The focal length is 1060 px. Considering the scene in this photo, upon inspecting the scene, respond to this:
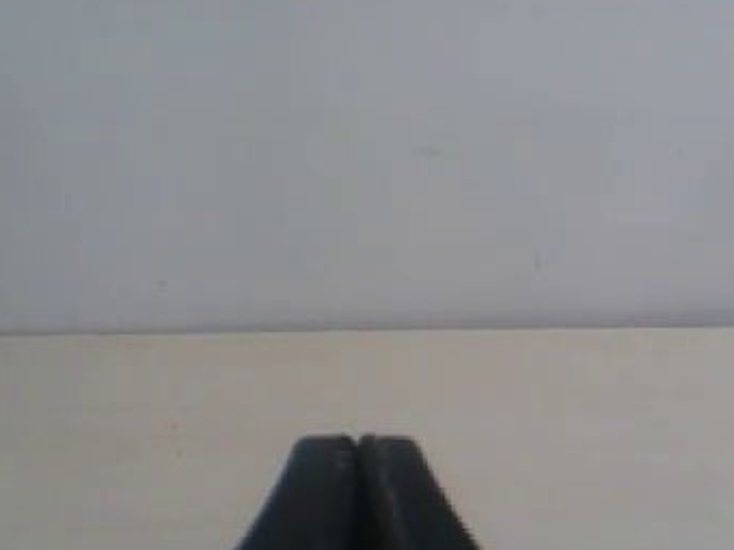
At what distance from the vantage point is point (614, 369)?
2.220ft

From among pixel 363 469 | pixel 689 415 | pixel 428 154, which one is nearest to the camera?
pixel 363 469

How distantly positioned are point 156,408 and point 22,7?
9.81 inches

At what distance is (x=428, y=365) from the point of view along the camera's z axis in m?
0.673

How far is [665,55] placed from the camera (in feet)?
2.249

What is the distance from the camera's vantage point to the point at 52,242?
682 mm

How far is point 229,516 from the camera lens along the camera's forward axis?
51.6 cm

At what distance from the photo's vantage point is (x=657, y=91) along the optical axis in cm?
69.5

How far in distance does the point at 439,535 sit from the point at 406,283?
2.077 ft

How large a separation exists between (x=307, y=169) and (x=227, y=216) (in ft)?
0.200

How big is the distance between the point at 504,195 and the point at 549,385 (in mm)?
134

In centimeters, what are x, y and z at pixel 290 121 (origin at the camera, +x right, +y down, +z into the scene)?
(-4.9, -9.8, 67.0)

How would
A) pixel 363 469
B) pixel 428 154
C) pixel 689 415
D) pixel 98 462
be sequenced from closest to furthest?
pixel 363 469
pixel 98 462
pixel 689 415
pixel 428 154

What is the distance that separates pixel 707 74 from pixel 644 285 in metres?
0.152

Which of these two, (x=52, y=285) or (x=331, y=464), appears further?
(x=52, y=285)

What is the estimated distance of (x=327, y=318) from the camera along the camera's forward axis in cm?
72.8

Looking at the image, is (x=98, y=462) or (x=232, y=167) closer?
(x=98, y=462)

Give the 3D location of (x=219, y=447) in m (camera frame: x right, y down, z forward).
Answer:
(-0.079, 0.092, 0.573)

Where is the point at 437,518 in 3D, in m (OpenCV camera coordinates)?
(0.006, 0.022, 0.097)

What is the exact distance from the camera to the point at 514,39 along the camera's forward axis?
0.668 metres

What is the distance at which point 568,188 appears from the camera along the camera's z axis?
28.13 inches

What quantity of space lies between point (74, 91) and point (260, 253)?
6.17 inches

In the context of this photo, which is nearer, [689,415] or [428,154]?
[689,415]
